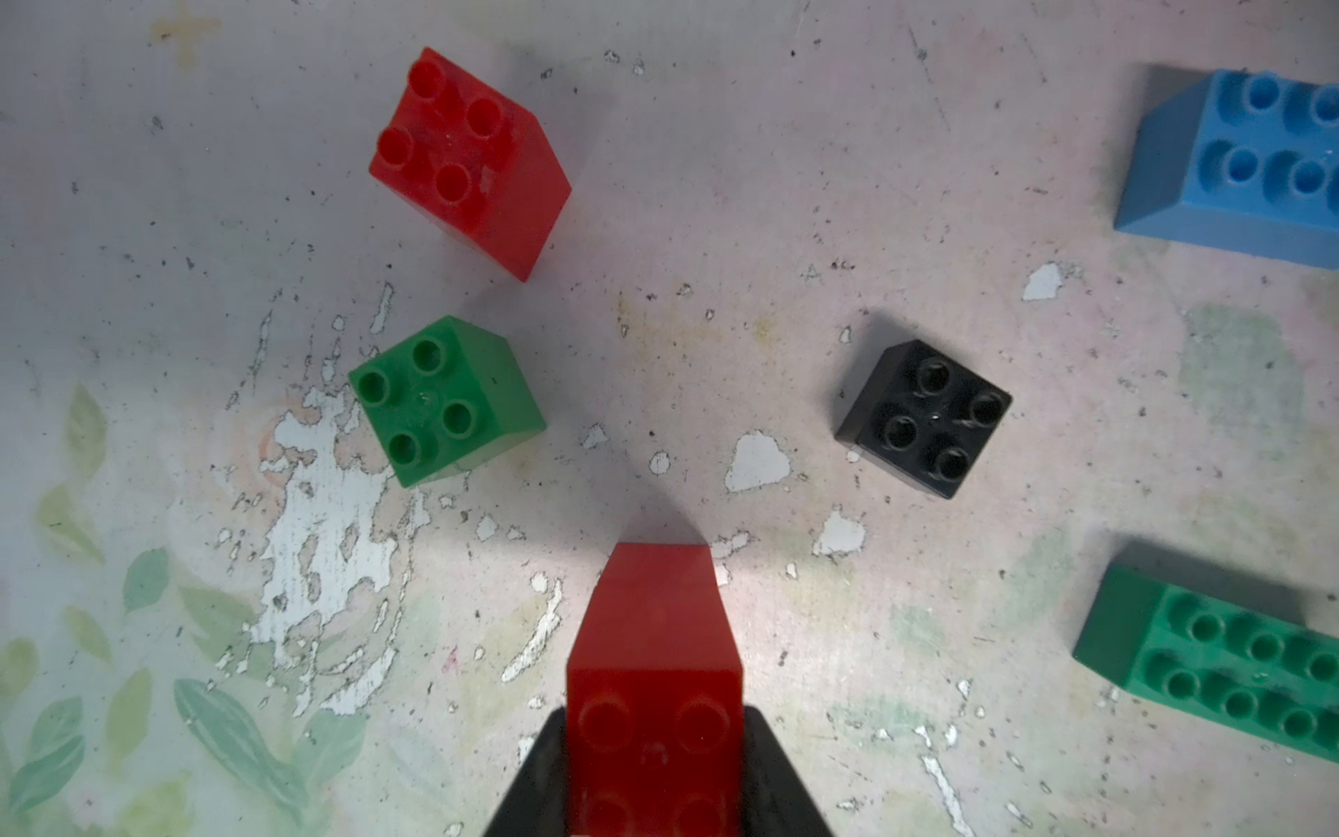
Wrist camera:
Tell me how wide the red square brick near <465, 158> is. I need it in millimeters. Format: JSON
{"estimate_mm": 32}
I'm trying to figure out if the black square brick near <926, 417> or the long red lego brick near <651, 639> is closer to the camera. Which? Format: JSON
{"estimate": "long red lego brick"}
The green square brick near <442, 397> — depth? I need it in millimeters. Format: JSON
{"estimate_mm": 118}
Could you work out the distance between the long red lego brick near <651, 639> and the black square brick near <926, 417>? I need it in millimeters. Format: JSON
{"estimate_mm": 93}
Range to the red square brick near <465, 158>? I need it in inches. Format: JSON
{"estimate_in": 4}
